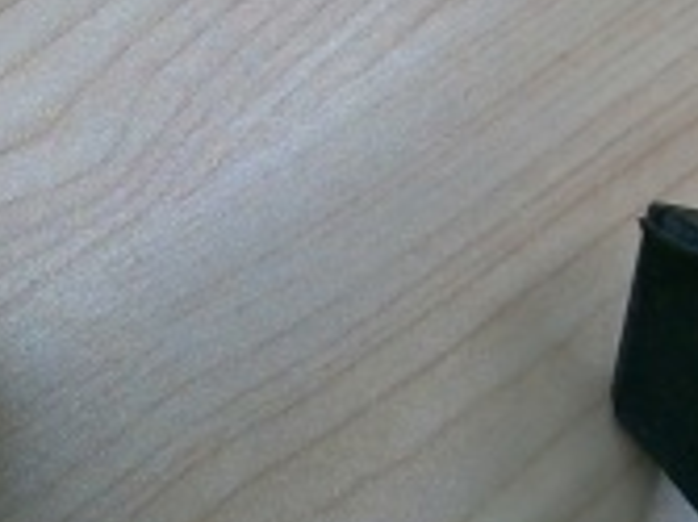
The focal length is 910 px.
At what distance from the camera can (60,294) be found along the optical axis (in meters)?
0.102

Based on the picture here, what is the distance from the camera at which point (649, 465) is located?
10.5cm

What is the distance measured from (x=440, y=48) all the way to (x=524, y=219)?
0.027 metres

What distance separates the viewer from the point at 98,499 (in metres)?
0.093

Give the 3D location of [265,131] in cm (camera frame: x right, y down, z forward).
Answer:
(-1.1, -1.7, 11.6)

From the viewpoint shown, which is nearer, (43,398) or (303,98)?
(43,398)

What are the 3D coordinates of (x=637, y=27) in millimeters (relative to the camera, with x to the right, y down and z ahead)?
(39, -32, 132)

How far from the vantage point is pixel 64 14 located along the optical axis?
0.119 meters

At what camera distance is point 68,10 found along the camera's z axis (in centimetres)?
11.9

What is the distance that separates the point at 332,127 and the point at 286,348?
0.101 ft

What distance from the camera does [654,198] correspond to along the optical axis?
120mm

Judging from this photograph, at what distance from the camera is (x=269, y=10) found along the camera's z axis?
0.124 m

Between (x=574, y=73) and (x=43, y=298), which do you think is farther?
(x=574, y=73)

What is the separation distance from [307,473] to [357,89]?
51 mm

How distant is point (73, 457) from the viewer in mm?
94

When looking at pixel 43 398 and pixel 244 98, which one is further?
pixel 244 98

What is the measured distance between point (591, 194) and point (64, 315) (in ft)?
0.218

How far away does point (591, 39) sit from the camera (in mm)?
130

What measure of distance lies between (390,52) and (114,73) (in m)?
0.037

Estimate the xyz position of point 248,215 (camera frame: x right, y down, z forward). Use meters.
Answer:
(-0.013, -0.006, 0.110)
